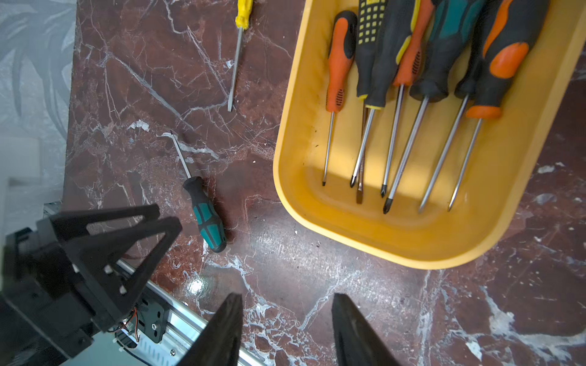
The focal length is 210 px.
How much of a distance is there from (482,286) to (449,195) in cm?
8.2

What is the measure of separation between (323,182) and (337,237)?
7.6 cm

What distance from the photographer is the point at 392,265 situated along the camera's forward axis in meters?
0.21

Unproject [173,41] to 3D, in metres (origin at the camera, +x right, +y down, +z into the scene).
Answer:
(-0.165, -0.195, 0.302)

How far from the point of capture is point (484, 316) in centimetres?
18.8

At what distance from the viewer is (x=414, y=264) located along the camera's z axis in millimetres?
147

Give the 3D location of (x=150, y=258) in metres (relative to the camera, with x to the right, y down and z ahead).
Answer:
(-0.121, 0.062, 0.183)

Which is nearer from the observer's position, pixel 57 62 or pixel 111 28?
pixel 111 28

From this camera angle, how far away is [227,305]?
0.08 m

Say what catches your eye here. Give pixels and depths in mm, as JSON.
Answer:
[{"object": "teal-handled screwdriver", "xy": [208, 219], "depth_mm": 267}]

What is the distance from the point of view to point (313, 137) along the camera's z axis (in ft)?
0.75

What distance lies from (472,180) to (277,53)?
0.752 feet

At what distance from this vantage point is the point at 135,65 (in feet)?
1.10

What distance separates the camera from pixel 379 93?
0.18 meters

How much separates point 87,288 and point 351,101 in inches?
10.34

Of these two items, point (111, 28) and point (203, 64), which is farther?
point (111, 28)

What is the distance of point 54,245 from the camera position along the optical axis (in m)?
0.14

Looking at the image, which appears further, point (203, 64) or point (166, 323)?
point (166, 323)
